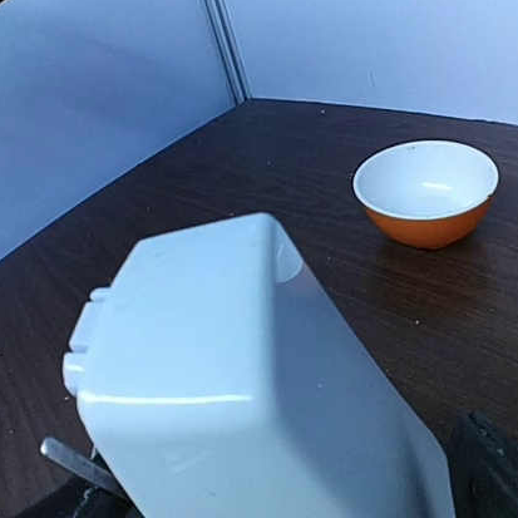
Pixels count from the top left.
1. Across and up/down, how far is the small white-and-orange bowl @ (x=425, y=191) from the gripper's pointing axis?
109 mm to the right, then 40 mm down
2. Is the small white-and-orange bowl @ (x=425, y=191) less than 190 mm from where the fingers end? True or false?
false
